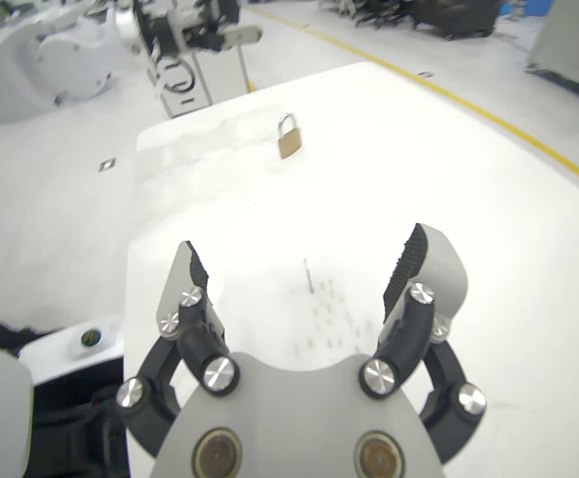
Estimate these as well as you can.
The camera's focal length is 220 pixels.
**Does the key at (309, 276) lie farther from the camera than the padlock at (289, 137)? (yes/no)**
no

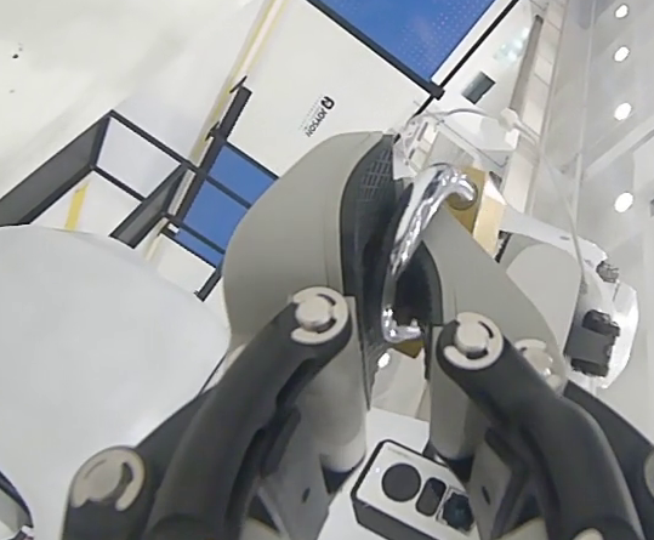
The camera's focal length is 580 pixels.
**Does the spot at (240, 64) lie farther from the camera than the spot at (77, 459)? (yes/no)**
yes

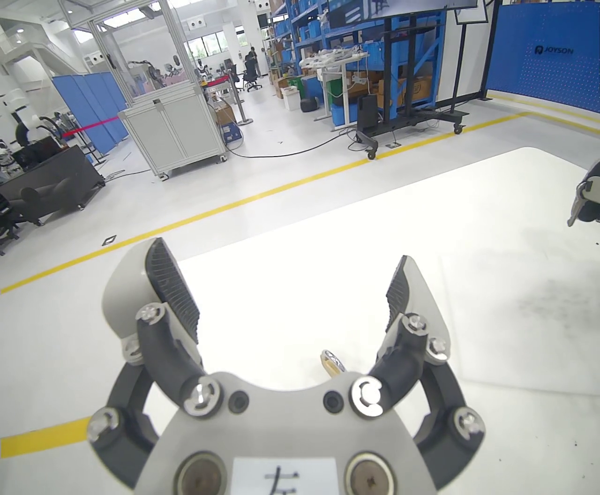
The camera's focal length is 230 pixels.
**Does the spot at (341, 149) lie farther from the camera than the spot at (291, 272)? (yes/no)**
yes

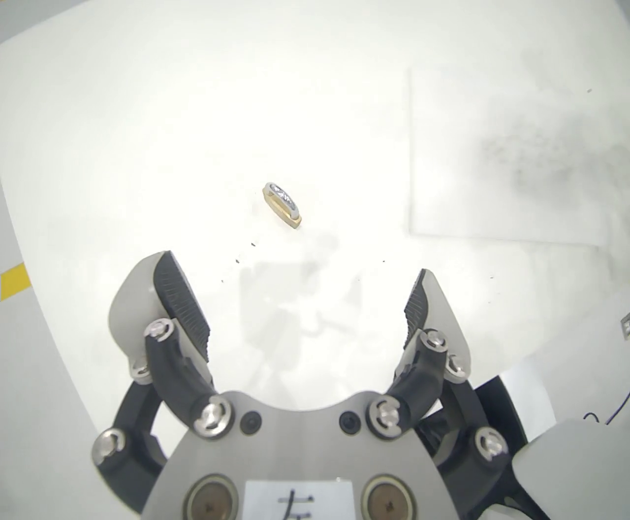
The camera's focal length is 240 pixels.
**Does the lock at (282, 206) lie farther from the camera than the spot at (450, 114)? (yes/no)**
no

